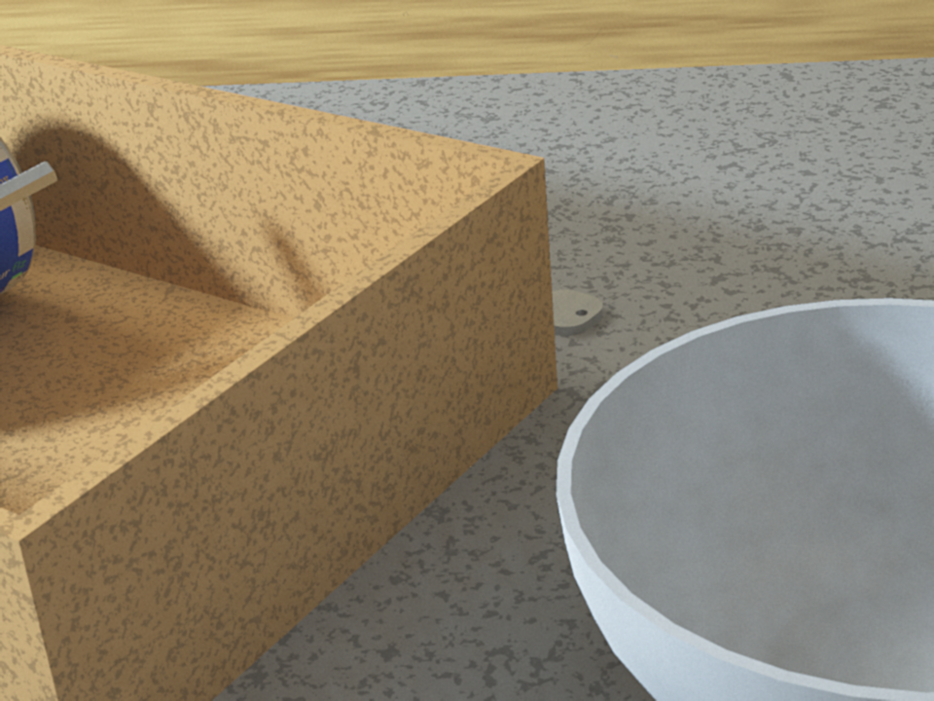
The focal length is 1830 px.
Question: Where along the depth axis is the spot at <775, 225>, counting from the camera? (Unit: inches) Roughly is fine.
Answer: 25 inches

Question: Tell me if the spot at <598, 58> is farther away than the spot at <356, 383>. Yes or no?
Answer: yes

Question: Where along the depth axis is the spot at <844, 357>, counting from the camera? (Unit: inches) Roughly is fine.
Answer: 18 inches

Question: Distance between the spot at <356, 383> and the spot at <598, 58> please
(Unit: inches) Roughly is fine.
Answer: 23 inches

